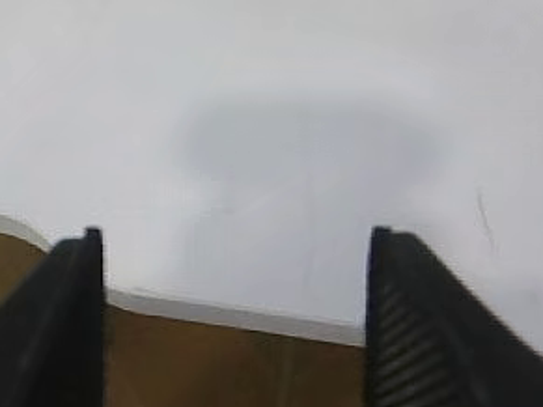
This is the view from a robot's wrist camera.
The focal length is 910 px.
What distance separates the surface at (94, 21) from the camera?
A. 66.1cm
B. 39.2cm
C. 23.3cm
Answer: B
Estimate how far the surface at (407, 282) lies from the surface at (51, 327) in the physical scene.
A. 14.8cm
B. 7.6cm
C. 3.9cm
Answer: C
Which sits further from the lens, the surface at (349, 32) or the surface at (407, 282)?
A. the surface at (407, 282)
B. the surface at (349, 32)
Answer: B
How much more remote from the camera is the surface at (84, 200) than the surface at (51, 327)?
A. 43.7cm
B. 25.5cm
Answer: B
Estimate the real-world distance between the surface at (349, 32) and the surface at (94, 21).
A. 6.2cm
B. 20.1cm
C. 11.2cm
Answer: C
